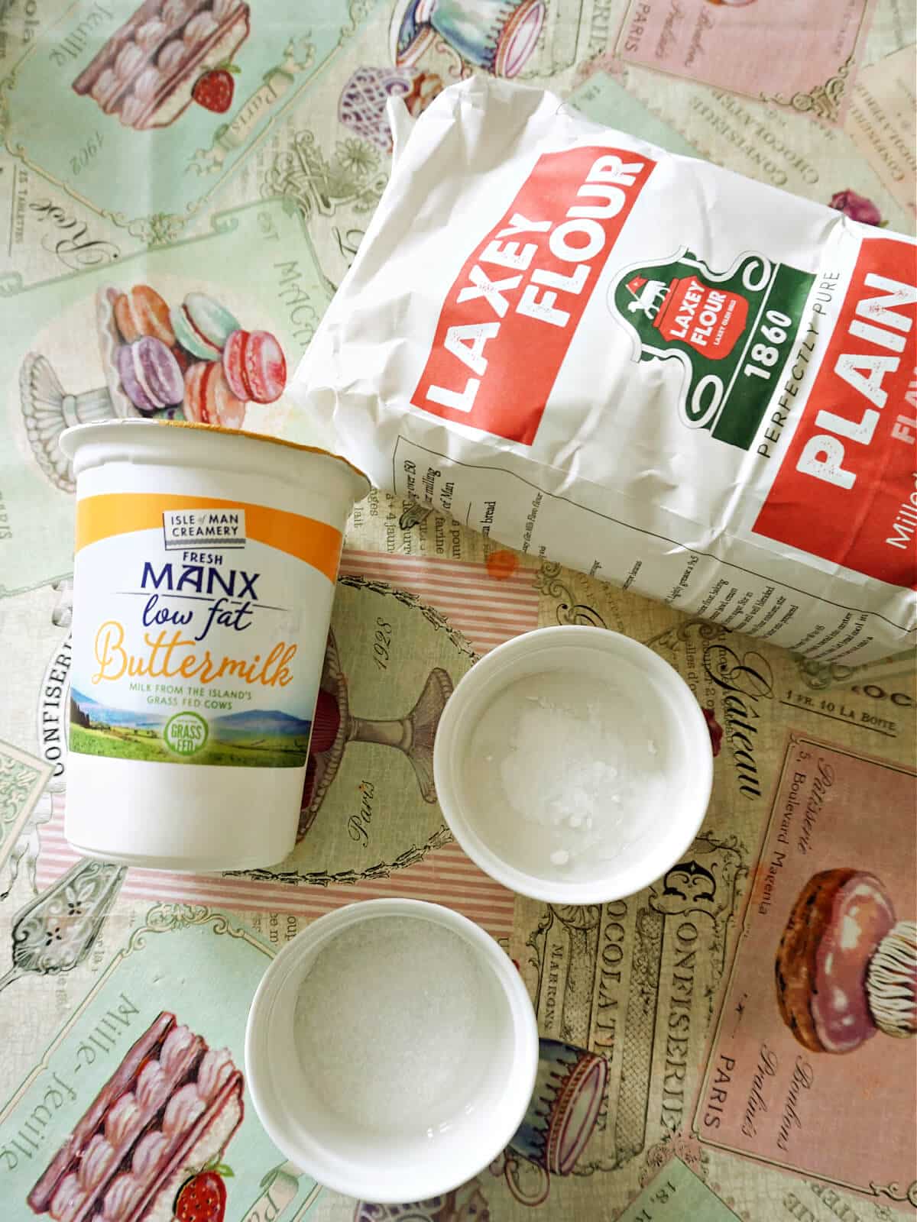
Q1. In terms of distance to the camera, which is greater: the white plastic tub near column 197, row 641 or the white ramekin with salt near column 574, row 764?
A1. The white ramekin with salt

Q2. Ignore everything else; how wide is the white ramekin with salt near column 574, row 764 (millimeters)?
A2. 78 mm

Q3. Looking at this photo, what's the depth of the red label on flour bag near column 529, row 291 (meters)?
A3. 0.284 m

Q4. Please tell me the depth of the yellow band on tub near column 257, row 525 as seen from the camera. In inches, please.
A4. 10.7 in

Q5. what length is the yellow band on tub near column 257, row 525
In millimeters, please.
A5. 66 mm

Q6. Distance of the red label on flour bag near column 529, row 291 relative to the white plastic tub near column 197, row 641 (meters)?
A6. 0.123 m

